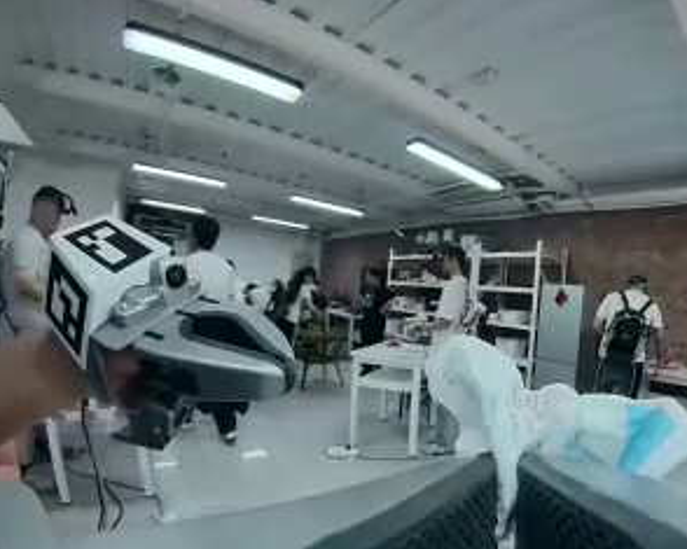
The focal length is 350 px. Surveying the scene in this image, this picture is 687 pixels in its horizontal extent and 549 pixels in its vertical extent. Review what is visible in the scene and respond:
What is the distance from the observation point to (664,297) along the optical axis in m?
3.230

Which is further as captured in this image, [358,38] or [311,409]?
[311,409]

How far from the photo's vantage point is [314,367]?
6979 mm

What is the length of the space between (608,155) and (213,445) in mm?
5503

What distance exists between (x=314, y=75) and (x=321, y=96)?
0.423m

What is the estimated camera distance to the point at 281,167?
6974 mm

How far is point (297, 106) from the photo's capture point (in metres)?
4.372

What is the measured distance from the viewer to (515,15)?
1.988 metres

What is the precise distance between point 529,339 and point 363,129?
3.772 m

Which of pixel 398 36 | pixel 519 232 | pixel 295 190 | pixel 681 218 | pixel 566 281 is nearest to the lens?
pixel 398 36

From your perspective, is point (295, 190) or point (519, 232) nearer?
point (519, 232)

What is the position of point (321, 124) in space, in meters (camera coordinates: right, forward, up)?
(-0.381, 4.800, 1.969)

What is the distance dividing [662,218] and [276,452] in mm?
5444

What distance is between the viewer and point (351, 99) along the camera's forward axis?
3.948 m

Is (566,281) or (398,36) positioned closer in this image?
(398,36)

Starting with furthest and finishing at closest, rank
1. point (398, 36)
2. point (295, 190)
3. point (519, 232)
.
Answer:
point (295, 190), point (519, 232), point (398, 36)

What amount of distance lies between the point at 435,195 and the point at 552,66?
4.069 meters

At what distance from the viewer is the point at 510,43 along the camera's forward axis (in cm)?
228.8

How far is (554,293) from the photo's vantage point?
4.121 meters

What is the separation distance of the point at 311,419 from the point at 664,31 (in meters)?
5.187

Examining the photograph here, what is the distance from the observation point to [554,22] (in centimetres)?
188.9

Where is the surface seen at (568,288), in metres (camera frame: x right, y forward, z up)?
(2.869, 3.939, -0.179)

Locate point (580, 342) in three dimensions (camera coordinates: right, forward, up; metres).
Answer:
(2.926, 3.729, -0.895)
